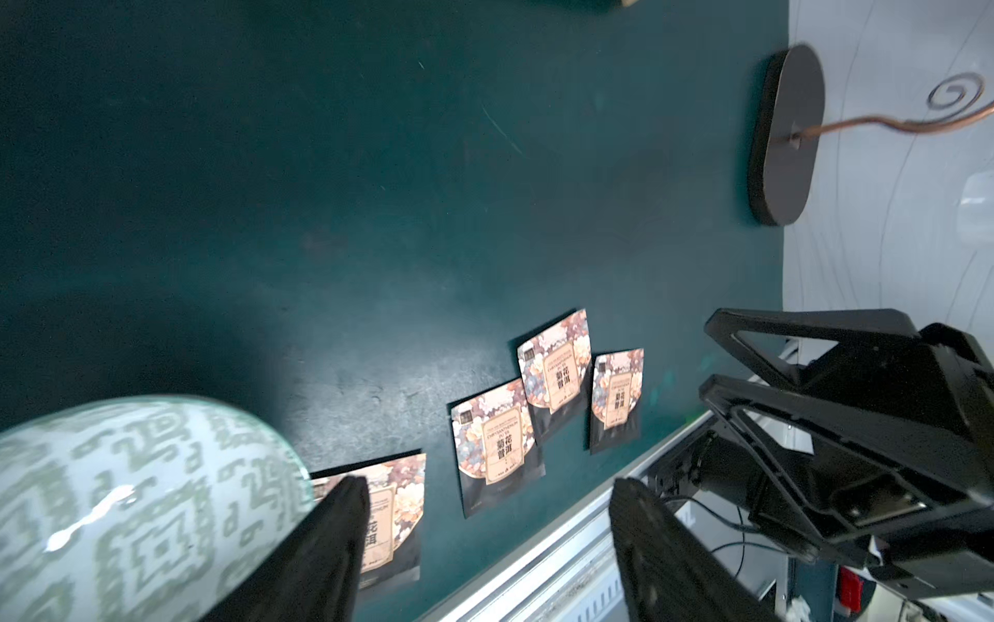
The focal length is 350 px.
forward distance from the fingertips along the gripper's pointing direction to the packet at (498, 454) (centimeters) ... 13.0
forward distance from the fingertips along the gripper's pointing direction to the green-patterned bowl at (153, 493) (centimeters) ... 4.4
forward distance from the fingertips along the gripper's pointing direction to the bag at (554, 355) (centimeters) ... 18.1
L/R of the green-patterned bowl w.r.t. gripper ... left
the bag at (554, 355) horizontal side vs hand ... right
